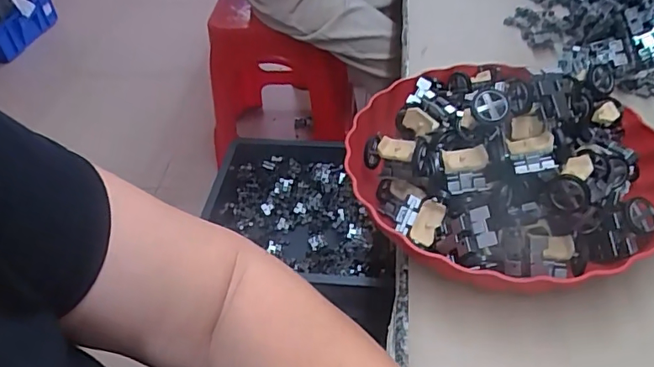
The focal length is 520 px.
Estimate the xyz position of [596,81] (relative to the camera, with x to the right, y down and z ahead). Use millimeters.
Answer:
(225, -85, 433)

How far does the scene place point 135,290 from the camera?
9.62 inches

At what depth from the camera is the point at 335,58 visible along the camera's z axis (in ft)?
4.498

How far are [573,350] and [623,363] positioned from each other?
0.030 meters

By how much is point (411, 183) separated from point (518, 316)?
5.04 inches

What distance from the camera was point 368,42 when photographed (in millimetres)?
1225

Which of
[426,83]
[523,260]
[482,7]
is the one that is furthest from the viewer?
[482,7]

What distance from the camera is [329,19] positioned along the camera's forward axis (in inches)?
48.40

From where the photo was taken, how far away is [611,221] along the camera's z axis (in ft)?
1.208

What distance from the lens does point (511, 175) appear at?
382 millimetres

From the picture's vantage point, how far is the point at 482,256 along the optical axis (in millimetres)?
337

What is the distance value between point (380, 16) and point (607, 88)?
1003 millimetres

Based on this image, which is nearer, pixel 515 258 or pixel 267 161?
pixel 515 258

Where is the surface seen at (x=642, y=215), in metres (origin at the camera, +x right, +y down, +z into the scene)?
(0.219, 0.022, 0.359)

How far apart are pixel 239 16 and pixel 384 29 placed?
0.511 m

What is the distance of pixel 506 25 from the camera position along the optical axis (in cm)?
66.1

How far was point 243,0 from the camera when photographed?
152.4cm

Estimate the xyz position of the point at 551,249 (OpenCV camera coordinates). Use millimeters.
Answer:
(162, 48, 374)

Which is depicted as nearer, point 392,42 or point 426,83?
point 426,83

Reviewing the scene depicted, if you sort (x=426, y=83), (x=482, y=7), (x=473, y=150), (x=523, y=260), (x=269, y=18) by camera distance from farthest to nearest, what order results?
(x=269, y=18) → (x=482, y=7) → (x=426, y=83) → (x=473, y=150) → (x=523, y=260)

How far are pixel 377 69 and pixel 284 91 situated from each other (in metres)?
0.833

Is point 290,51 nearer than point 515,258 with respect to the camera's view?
No

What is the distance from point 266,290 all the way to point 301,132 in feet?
5.594
